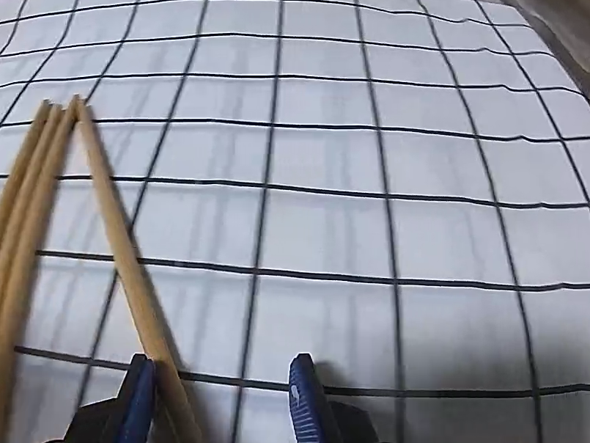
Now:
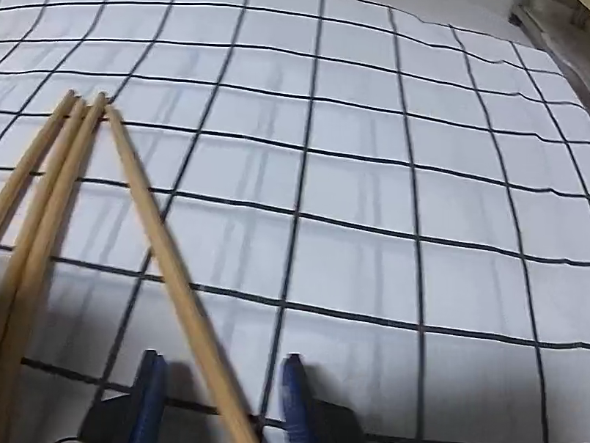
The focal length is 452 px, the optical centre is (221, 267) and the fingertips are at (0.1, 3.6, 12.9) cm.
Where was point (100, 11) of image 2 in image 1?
[70, 19]
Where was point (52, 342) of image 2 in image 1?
[42, 330]
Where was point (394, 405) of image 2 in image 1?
[372, 358]
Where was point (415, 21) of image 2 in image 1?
out of view
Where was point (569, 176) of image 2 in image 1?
[540, 122]
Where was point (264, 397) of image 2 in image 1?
[243, 359]
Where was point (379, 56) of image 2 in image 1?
[341, 29]
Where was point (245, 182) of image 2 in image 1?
[215, 163]
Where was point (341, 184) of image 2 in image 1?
[309, 153]
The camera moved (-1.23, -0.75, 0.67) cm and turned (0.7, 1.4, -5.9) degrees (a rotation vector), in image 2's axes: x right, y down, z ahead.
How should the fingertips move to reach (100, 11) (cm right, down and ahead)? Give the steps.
Same point in image 1: (70, 19)
Lens distortion: too large to triangulate
Depth by eye ~ 25.7 cm
Right of the camera ~ -8.0 cm
Down from the camera ~ -16.9 cm
From the fingertips = (right, down, depth) - fingertips = (-8.0, -16.9, 25.7) - (0.1, 3.6, 12.9) = (-8.1, -20.5, 12.8) cm
Between the fingers? no
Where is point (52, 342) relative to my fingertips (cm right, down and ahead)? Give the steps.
Same point in image 1: (42, 330)
Lens distortion: too large to triangulate
Depth by eye ~ 13.4 cm
Right of the camera ~ -5.3 cm
Down from the camera ~ 2.4 cm
From the fingertips = (right, down, depth) - fingertips = (-5.3, 2.4, 13.4) - (0.1, 3.6, 12.9) = (-5.4, -1.2, 0.5) cm
Between the fingers? no
